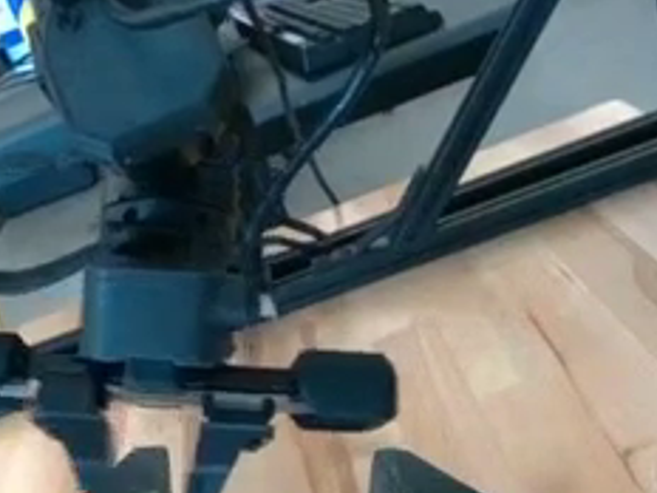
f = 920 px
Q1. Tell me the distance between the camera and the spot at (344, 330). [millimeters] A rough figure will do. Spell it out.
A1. Six hundred twenty-seven millimetres.

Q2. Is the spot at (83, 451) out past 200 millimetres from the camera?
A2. Yes.

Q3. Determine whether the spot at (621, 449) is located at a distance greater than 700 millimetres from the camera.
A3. No.

